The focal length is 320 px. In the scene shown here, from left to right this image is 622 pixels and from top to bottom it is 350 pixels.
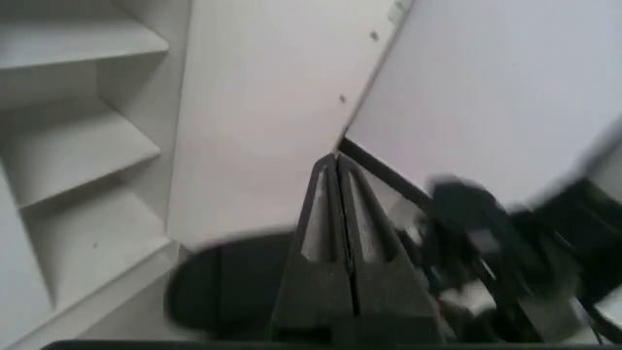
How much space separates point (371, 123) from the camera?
3.999 ft

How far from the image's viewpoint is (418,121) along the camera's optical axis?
1.126 meters

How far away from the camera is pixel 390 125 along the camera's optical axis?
3.884ft

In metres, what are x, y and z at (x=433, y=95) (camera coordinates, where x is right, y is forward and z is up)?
(0.427, 1.068, 0.285)

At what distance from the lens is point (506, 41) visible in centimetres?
91.3

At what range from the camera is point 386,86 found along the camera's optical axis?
3.718 feet

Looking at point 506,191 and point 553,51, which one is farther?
point 506,191

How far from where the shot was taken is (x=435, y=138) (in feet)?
3.679

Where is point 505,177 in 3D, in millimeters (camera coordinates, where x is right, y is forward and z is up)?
(663, 1050, 8)

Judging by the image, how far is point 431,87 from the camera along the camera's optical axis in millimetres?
1062

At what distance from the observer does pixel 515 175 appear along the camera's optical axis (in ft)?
3.354

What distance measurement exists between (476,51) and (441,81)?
0.425ft

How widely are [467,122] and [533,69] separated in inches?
8.97

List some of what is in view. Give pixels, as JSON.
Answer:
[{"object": "shelves", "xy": [78, 146]}]

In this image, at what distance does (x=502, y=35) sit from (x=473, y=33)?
0.259ft

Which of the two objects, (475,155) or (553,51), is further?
(475,155)

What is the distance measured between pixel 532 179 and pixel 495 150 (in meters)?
0.142
